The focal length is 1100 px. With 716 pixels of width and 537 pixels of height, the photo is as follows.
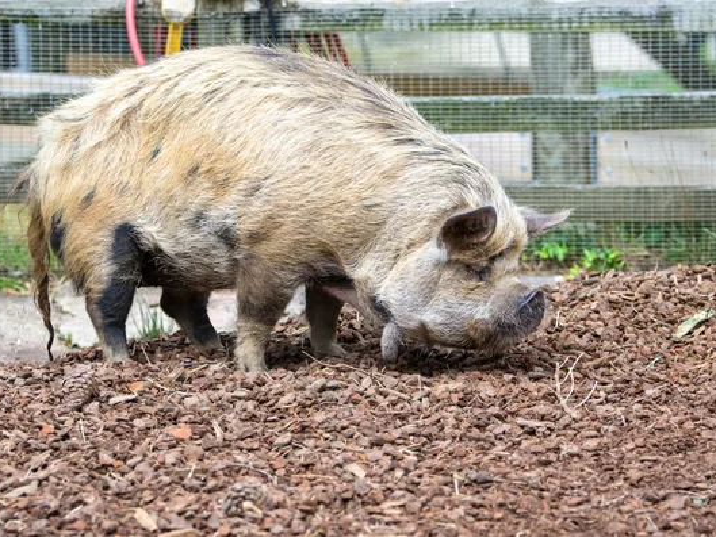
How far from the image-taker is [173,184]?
17.8 feet

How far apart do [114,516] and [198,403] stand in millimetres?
1066

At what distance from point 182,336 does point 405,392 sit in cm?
206

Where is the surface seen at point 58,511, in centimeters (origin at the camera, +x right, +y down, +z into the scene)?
(-98, 80, 361)

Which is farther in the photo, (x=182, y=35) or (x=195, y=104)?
(x=182, y=35)

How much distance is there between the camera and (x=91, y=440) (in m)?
4.28

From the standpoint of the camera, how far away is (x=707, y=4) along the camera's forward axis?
25.8 ft

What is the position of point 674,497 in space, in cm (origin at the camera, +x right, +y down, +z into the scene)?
(108, 78, 373)

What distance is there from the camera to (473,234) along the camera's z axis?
16.3 ft

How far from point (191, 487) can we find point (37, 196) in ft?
8.55

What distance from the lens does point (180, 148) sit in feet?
17.9

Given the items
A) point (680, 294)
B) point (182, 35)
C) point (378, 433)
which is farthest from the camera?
point (182, 35)

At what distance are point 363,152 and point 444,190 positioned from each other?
1.41ft

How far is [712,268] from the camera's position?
6.65 m

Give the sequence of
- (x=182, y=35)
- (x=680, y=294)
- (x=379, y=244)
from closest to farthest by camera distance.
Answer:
(x=379, y=244)
(x=680, y=294)
(x=182, y=35)

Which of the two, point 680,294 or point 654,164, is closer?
point 680,294

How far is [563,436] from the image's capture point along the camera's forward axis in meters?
4.35

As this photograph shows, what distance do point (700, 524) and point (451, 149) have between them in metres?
2.37

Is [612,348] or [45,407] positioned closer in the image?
[45,407]

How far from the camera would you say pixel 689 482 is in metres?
3.87

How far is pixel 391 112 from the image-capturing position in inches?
216

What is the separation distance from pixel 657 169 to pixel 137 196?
4552 millimetres

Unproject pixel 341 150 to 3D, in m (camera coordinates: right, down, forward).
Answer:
(-0.08, -0.56, 5.22)
